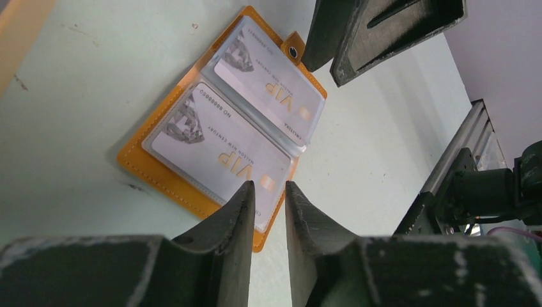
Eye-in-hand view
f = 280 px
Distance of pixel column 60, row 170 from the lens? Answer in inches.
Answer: 5.1
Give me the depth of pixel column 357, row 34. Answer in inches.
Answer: 6.4
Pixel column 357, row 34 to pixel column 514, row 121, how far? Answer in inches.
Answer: 24.2
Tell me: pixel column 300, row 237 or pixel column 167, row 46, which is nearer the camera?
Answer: pixel column 300, row 237
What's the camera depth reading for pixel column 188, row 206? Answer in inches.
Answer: 6.2
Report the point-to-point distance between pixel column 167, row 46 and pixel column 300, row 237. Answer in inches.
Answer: 6.0
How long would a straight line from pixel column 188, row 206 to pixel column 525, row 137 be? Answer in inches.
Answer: 28.3
